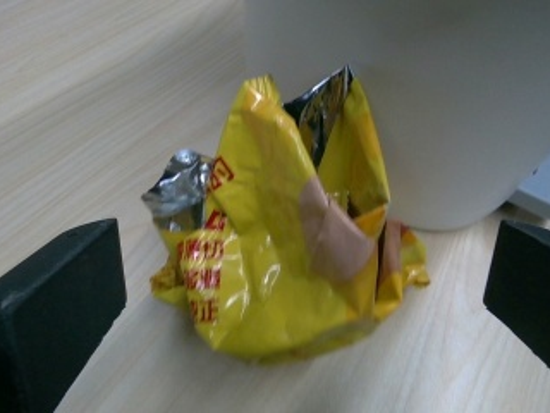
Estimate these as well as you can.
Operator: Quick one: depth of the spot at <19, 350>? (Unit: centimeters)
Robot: 5.4 cm
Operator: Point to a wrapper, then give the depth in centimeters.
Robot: <286, 250>, 12.7 cm
